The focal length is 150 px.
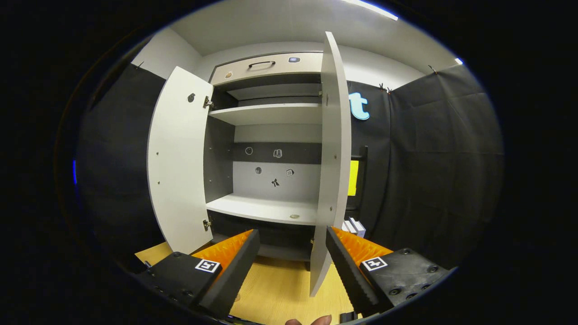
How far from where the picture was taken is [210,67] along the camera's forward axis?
3.904 ft

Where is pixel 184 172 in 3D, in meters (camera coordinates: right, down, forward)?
(-0.352, 0.025, 0.392)

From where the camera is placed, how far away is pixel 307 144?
74.9 centimetres

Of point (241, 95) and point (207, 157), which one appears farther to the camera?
point (241, 95)

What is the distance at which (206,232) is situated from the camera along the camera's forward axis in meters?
0.486

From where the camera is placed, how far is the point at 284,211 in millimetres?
565

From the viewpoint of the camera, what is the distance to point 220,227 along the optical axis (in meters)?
0.633

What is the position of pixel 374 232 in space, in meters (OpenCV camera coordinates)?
(0.751, 0.671, 0.996)

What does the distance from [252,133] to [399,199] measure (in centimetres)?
113.5

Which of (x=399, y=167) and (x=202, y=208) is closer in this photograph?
(x=202, y=208)

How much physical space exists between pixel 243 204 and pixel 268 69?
2.154 feet

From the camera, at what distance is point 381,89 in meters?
0.968

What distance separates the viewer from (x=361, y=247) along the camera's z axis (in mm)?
89

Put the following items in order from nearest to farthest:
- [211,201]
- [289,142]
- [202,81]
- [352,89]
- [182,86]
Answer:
[182,86]
[202,81]
[211,201]
[289,142]
[352,89]

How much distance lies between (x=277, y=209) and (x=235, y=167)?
0.399 meters

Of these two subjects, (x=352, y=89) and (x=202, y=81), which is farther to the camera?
(x=352, y=89)

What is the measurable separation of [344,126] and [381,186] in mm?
1078

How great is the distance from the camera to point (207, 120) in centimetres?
49.3

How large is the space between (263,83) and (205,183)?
1.776 ft

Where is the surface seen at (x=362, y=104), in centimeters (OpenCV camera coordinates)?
(59.4, -56.9, 98.1)

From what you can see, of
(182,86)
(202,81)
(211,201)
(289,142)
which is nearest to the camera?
(182,86)

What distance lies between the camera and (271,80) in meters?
0.491

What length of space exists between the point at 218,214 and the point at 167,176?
14.56 inches
